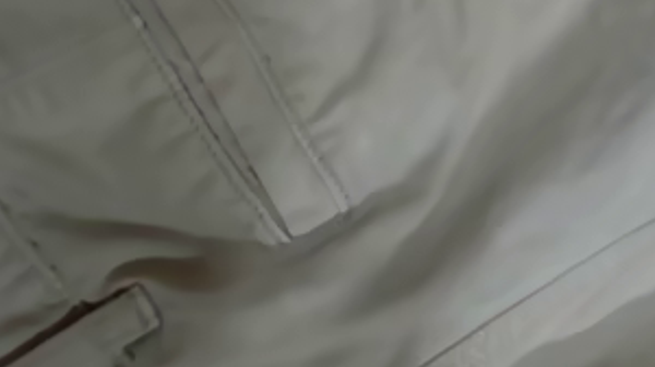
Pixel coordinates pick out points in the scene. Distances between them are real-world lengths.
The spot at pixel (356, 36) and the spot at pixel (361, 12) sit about 0.7 cm from each other.
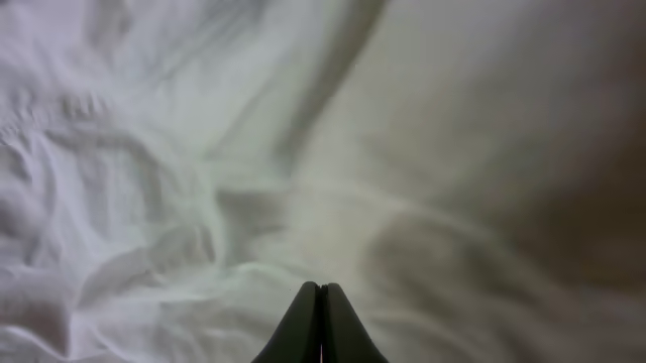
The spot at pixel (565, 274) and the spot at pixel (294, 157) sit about 11.1 cm from each other.
